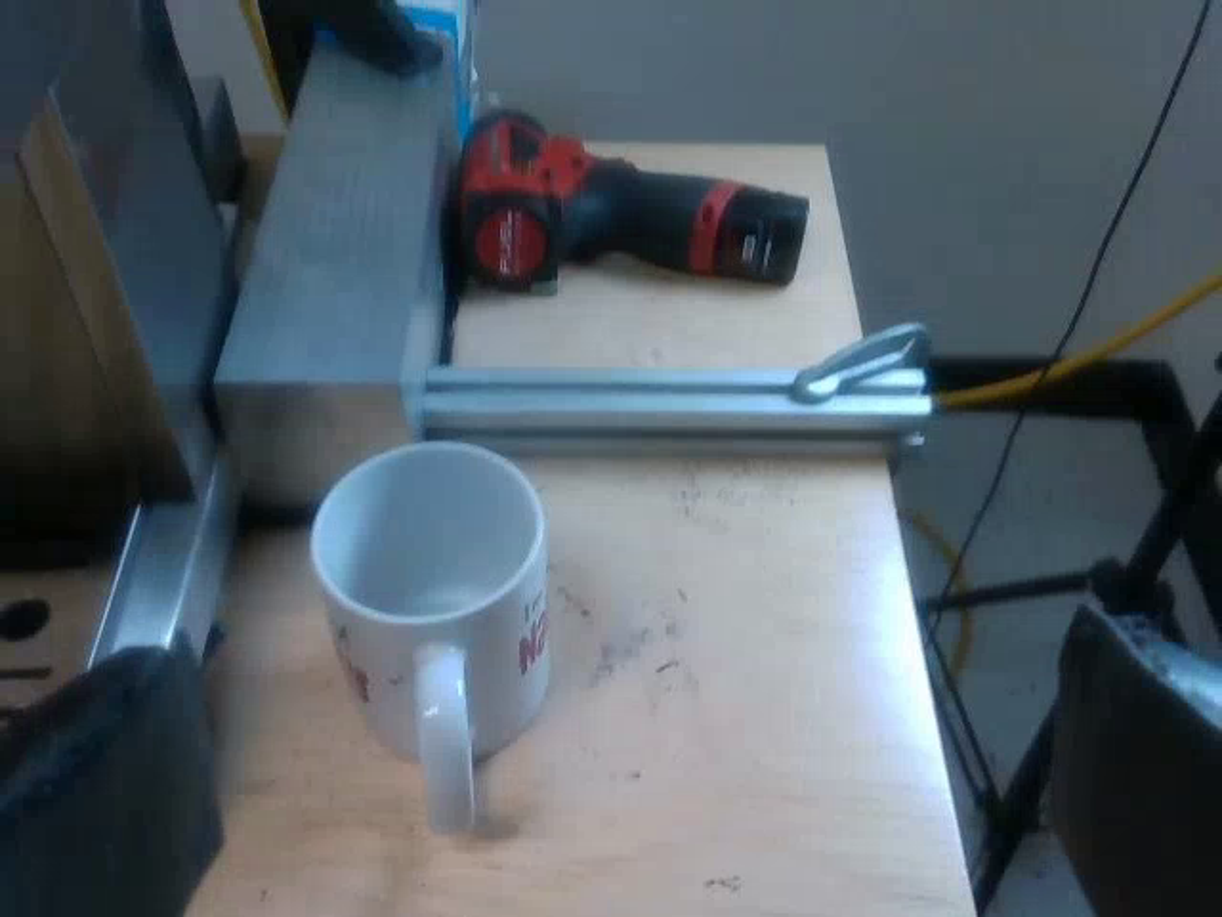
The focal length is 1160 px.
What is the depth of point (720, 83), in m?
1.276
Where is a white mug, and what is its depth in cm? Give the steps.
Position in the image: (430, 533)
Edges: (403, 447), (487, 753)
Apparent size = √((487 - 403)² + (753 - 447)²) = 317 px
Real size ≈ 12.2 cm
Depth = focal length × real size / apparent size = 1160 × 12.2 / 317 = 44.6 cm
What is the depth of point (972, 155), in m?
1.332
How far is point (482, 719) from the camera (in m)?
0.438
